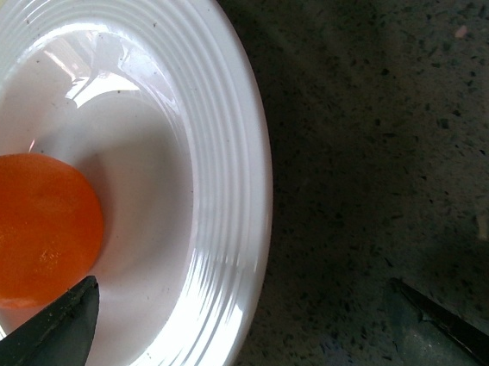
[request] Is the orange at x=21, y=221 located at a straight-line distance greater than 6.6 inches from the gripper's fingertips?
[reply] No
[request] To get the orange at x=21, y=221 onto the plate at x=133, y=90, is the required image direction down or up?
[reply] Up
[request] Answer left or right: which side of the hand is the plate at x=133, y=90 on in the photo?
[reply] Left
